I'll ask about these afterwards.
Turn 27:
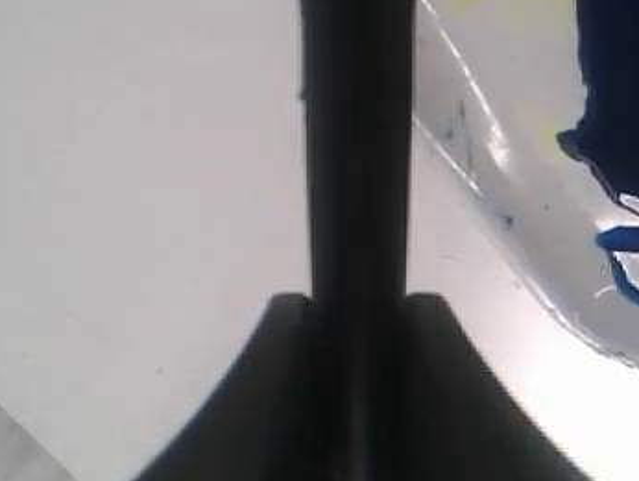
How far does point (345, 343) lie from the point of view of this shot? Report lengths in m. 0.103 m
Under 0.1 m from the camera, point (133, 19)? no
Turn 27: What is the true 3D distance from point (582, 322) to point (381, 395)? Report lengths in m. 0.130 m
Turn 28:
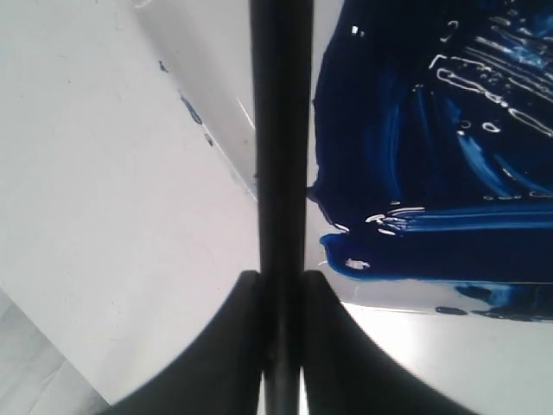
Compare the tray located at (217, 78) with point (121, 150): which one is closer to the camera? the tray located at (217, 78)
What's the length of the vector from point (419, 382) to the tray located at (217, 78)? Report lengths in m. 0.129 m
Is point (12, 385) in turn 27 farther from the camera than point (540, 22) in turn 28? yes
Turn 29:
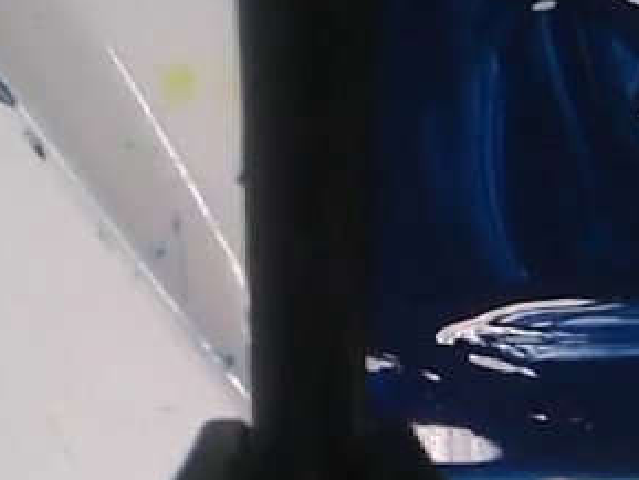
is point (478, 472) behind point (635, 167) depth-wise yes
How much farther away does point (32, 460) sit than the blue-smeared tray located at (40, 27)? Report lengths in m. 0.115 m
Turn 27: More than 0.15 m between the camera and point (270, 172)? yes
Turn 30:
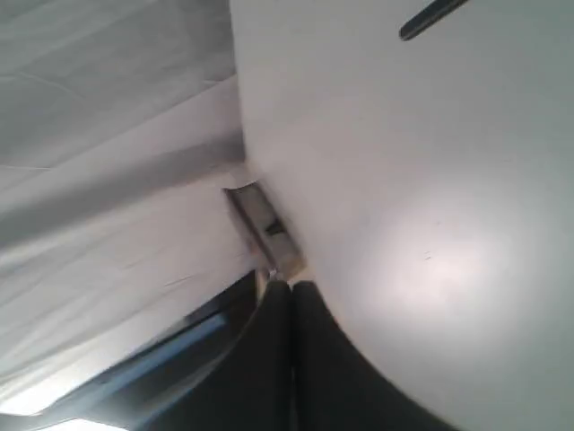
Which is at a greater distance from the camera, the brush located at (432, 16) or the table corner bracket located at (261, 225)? the table corner bracket
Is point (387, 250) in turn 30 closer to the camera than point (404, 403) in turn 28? no
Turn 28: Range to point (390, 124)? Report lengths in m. 0.150 m
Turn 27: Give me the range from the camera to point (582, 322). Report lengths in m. 0.223 m
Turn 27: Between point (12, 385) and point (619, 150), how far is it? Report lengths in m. 0.501 m
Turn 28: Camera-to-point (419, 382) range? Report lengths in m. 0.068 m
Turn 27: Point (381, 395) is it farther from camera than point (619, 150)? no
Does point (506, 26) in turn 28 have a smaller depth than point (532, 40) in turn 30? yes
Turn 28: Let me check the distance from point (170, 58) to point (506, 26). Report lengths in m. 0.110 m
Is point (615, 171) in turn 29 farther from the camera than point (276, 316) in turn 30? yes
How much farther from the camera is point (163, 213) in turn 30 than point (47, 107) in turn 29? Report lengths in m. 0.881 m
